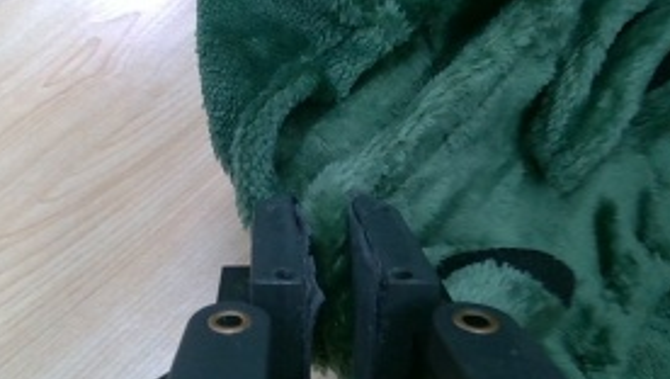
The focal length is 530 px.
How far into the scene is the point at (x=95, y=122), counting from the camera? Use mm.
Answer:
It's 226 millimetres away.
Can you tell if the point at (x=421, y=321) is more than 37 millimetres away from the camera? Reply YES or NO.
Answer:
YES
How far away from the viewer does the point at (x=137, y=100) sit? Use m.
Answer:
The depth is 0.234 metres.
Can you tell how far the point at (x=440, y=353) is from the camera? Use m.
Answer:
Looks like 0.069 metres.
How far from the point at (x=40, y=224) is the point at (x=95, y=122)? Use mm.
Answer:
roughly 53 millimetres
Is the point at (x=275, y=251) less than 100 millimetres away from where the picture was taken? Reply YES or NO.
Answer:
YES
